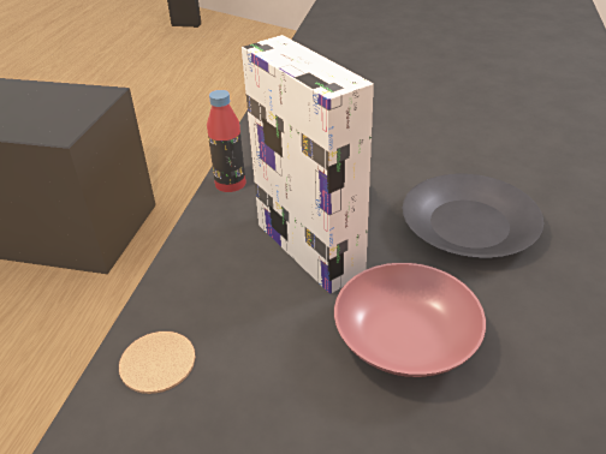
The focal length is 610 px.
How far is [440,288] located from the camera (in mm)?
764

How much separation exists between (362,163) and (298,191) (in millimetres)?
97

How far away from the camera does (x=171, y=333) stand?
2.447 ft

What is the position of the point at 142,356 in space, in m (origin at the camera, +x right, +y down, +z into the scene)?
(-0.189, 0.152, 0.720)

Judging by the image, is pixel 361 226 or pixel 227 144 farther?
pixel 227 144

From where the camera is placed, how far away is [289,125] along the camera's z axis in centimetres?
70.9

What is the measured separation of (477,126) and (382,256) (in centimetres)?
41.4

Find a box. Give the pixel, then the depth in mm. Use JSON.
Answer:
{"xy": [310, 156], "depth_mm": 695}

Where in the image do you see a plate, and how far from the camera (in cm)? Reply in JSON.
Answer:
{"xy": [473, 215], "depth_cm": 90.7}

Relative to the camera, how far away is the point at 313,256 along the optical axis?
792mm

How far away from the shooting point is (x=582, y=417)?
0.64 meters

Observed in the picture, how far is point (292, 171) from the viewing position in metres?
0.75

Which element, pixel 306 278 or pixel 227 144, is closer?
pixel 306 278

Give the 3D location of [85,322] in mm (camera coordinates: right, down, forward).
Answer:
(-668, 293, 1875)

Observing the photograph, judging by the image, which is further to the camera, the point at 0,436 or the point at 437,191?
the point at 0,436

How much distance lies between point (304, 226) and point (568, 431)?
0.37 metres

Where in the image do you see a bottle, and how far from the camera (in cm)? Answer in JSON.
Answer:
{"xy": [225, 143], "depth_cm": 92.4}

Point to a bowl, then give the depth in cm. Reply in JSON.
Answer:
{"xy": [409, 320], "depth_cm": 75.0}

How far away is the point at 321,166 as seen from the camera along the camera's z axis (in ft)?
2.24

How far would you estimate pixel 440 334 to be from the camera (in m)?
0.73

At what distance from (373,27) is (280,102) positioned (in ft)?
3.04
